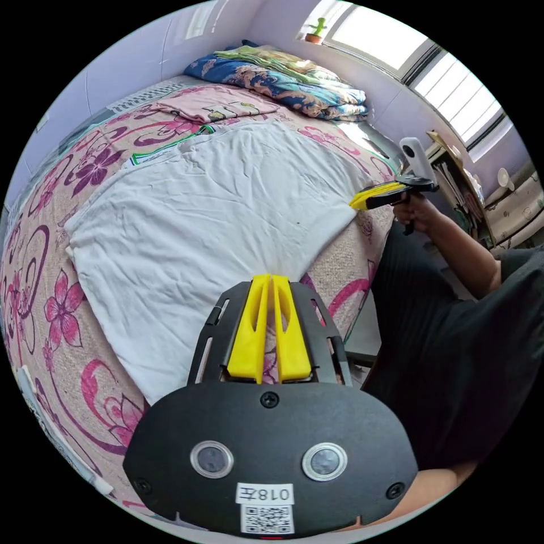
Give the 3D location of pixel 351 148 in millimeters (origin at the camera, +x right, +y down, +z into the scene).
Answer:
(286, -471, 426)

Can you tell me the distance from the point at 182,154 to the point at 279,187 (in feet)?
0.684

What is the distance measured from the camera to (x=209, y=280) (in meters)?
0.175

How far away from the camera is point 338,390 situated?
0.156ft

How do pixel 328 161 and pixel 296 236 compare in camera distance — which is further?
pixel 328 161

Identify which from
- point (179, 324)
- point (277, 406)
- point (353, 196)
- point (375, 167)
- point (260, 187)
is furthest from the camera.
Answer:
point (375, 167)

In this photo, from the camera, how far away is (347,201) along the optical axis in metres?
0.287

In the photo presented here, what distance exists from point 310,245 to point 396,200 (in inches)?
7.67

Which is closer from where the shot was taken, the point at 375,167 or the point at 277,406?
the point at 277,406

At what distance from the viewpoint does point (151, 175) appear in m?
0.192

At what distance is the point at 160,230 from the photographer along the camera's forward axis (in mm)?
176

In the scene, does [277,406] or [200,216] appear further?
[200,216]

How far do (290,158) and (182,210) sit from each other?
25.3 cm

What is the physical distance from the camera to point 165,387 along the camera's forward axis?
122mm

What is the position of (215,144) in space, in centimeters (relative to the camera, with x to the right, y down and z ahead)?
(-12.2, -27.6, 25.1)

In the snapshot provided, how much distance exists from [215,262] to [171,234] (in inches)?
2.92

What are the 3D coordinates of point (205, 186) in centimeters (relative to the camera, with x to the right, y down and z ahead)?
(-10.8, -14.2, 21.4)

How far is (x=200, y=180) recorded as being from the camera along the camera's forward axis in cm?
21.5

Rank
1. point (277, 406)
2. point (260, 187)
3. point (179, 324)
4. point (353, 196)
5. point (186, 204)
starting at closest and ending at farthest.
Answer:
point (277, 406) → point (179, 324) → point (186, 204) → point (260, 187) → point (353, 196)

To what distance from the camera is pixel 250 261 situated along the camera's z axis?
7.61 inches

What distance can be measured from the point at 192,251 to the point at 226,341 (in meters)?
0.147

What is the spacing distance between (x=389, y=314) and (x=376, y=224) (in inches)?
8.38

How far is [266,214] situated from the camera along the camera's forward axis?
0.732ft
